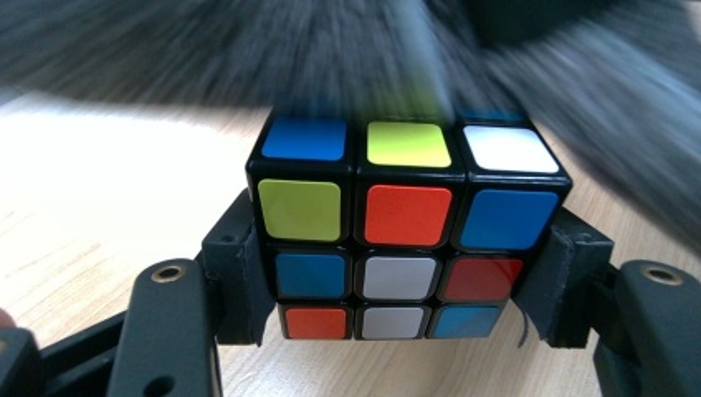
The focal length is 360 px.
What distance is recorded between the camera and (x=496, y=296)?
9.1 centimetres

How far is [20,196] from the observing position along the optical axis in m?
0.264

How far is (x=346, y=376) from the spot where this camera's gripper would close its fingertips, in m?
0.080

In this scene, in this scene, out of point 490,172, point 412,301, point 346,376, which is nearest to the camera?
point 490,172

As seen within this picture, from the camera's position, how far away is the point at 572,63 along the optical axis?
7.7cm

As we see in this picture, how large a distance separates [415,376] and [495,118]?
11.4 cm

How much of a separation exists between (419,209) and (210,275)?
0.045 m

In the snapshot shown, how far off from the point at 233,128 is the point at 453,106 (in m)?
0.234

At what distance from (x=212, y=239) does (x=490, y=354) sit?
0.427 feet

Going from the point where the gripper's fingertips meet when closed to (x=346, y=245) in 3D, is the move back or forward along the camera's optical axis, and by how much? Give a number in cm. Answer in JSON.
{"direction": "back", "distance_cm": 3.1}

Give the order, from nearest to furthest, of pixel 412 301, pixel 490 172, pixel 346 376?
1. pixel 490 172
2. pixel 412 301
3. pixel 346 376

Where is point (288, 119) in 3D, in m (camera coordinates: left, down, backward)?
(0.014, -0.018, -0.081)

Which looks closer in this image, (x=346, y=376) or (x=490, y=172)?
(x=490, y=172)

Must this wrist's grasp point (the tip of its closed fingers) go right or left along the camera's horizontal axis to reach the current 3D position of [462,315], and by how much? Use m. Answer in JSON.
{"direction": "right", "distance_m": 0.020}

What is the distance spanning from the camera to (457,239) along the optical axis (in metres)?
0.079

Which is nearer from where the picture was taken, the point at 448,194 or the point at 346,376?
the point at 448,194

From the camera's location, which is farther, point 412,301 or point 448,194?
point 412,301

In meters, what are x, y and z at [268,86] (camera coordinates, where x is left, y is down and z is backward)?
(0.021, -0.028, -0.091)

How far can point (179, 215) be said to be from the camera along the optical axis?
22.9cm

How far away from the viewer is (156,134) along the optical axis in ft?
0.956

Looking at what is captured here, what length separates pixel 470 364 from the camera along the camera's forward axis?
0.490ft

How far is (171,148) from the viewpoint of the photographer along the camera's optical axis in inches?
10.92

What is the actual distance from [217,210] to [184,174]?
1.99 inches

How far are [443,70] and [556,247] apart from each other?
4.8cm

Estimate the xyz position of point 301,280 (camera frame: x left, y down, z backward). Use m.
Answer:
(0.012, 0.020, -0.087)

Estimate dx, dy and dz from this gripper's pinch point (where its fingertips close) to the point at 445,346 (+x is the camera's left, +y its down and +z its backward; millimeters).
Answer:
(-32, 57, -41)

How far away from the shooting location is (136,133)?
29.8 cm
